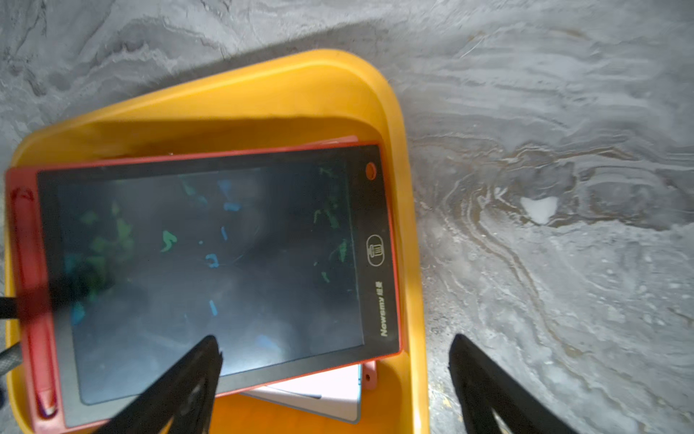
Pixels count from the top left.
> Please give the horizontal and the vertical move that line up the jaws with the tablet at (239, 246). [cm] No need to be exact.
Left by 5 cm; up by 2 cm
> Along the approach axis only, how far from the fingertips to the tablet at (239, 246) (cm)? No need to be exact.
4 cm
